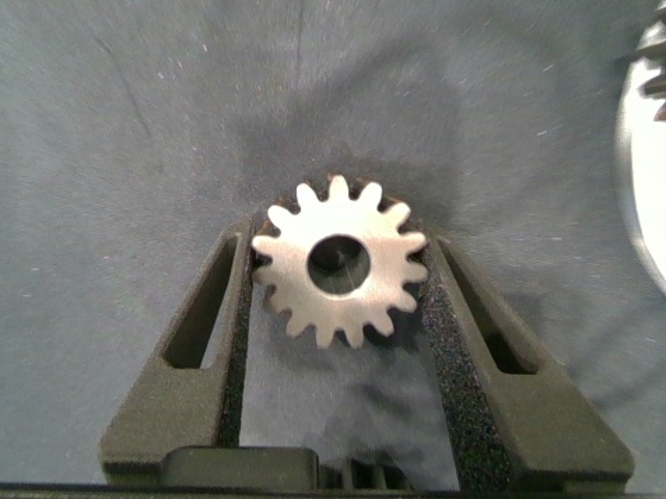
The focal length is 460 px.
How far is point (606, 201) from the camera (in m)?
0.127
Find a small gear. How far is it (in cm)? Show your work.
Position in the image: (340, 270)
Endpoints: (298, 186), (384, 334)
Span in pixels = sqrt((384 - 298)^2 + (334 - 186)^2) = 171 px
True span: about 4.4 cm
Distance from the camera = focal length * true span / span in pixels = 460 * 4.4 / 171 = 11.8 cm
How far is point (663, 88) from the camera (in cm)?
10.4
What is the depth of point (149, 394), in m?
0.071
